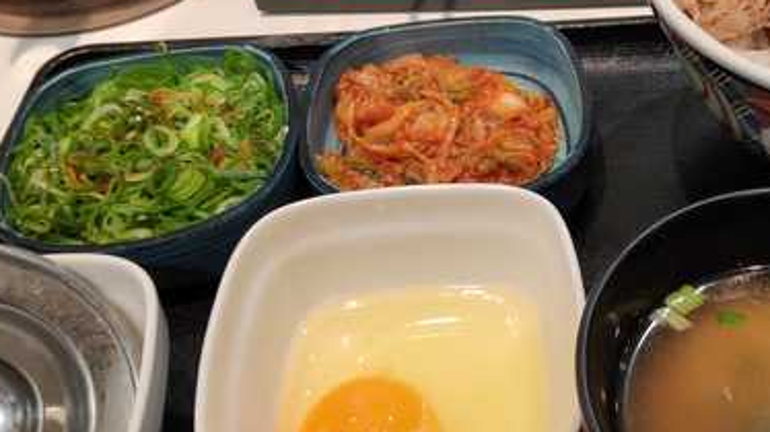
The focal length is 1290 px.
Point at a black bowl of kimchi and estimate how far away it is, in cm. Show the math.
Location: (449, 110)
Edge pixels: (307, 114), (589, 105)
Span in pixels = √((589 - 307)² + (114 - 105)²) = 282 px
Physical span ≈ 8.9 cm
Depth = focal length × physical span / span in pixels = 1290 × 8.9 / 282 = 40.7 cm
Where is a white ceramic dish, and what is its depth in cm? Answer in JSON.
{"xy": [365, 264], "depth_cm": 35.8}
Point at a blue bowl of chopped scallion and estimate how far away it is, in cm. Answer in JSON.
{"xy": [147, 157], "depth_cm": 39.4}
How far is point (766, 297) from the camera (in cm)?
33.3
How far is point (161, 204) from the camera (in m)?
0.38
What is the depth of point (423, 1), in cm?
47.4
